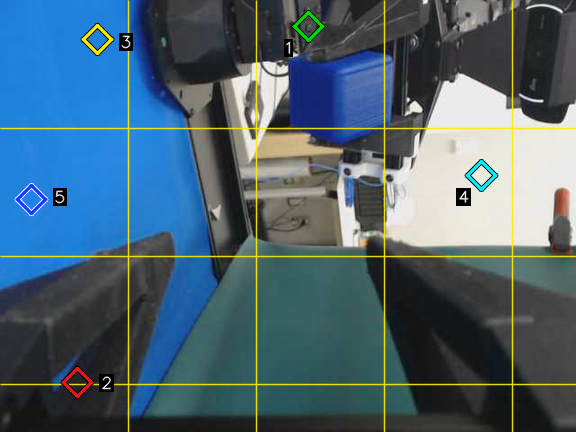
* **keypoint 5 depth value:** 483 millimetres
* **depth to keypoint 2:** 121 millimetres
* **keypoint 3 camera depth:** 575 millimetres
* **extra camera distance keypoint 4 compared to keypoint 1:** 2480 millimetres
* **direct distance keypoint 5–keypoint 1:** 399 millimetres
